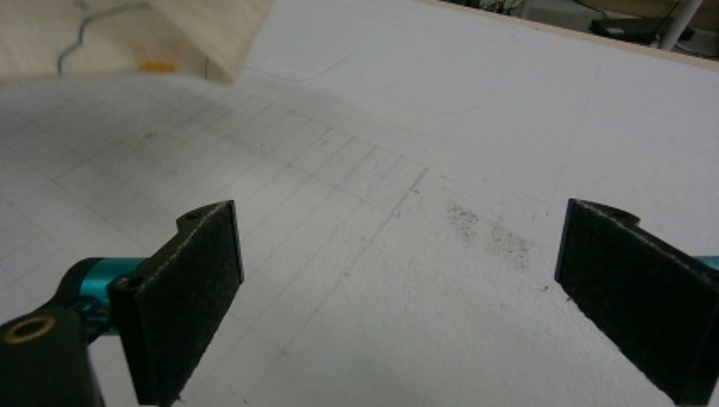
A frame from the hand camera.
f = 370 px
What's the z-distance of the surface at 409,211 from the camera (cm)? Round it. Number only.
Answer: 22
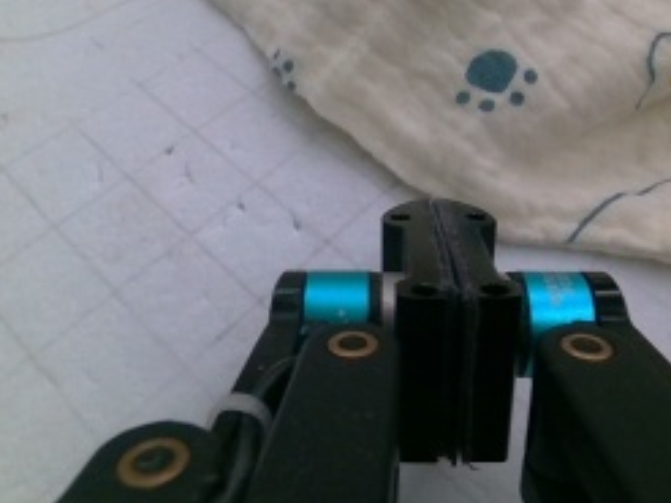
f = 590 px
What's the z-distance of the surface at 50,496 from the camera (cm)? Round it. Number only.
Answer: 11
